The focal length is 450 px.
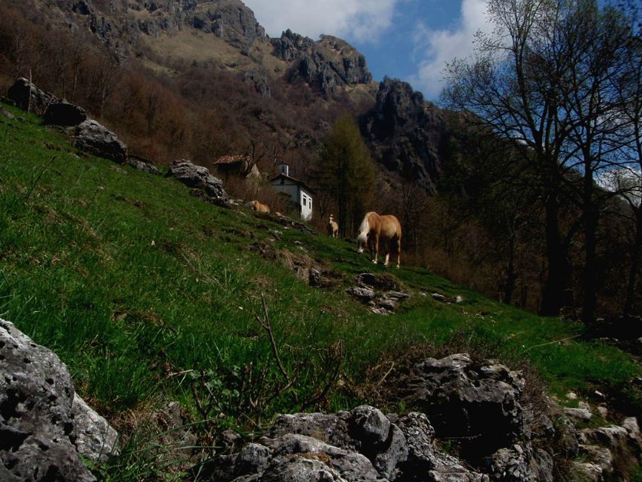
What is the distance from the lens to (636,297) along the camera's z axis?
27179mm

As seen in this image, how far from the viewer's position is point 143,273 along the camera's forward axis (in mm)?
6757

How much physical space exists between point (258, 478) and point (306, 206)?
69.6 metres

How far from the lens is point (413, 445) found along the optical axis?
109 inches

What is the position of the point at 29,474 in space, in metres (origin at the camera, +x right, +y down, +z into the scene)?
(-0.93, 0.74, 1.41)

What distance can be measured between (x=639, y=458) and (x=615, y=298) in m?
30.7

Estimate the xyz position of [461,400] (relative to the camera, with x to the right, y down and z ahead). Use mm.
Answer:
(1146, 1303, 3736)

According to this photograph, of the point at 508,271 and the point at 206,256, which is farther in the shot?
the point at 508,271

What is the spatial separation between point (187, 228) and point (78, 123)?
18.5 meters

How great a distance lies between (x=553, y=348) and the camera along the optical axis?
1014 centimetres

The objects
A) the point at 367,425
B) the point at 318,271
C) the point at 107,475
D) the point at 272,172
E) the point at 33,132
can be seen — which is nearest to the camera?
the point at 107,475

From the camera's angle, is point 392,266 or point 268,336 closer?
point 268,336

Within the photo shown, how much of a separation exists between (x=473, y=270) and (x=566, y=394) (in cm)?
2763

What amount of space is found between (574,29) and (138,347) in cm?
2267

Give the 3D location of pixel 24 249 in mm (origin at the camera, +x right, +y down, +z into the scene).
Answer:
(-3711, 108, 5510)

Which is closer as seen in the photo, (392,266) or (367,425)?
(367,425)

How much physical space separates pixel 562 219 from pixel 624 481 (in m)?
23.8

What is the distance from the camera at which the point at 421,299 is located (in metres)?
15.9

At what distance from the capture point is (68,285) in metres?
4.75

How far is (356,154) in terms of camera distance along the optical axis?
4959 centimetres

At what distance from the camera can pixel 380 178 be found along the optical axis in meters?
69.2

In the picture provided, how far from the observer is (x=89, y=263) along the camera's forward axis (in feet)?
20.1

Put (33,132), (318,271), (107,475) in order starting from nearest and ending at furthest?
1. (107,475)
2. (318,271)
3. (33,132)
